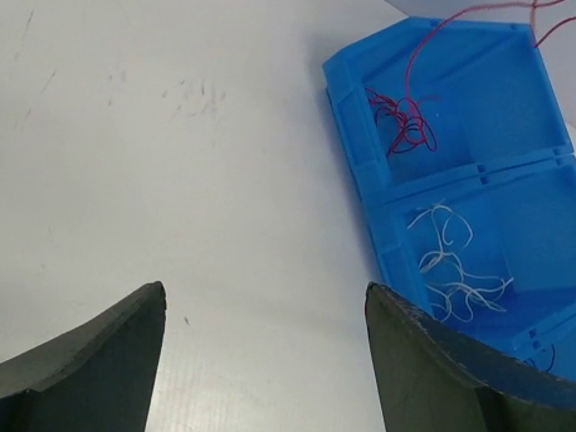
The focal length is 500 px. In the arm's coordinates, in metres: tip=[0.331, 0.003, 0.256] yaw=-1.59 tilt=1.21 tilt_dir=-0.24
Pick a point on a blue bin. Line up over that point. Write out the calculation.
Blue bin: at (348, 141)
Spot straight below the gripper: (92, 338)
Offset right in the image ≈ 0.215 m
Offset up in the image ≈ 0.194 m
Image right, in the arm's axes = (cos(yaw), sin(yaw)) = (cos(-1.59), sin(-1.59)) = (-0.019, -1.000)
Image up, in the arm's axes = (-sin(yaw), cos(yaw)) = (1.000, -0.019)
Move = offset right × image right + offset up × image up = 0.215 × (-0.019, -1.000) + 0.194 × (1.000, -0.019) = (0.190, -0.219) m
Goal = tip + move = (0.331, 0.003) + (0.190, -0.219) = (0.521, -0.216) m
Distance to move = √(0.190² + (-0.219)²) = 0.290 m
Lined up to begin with (within 0.02 m)? 0.290 ≥ 0.02, so no
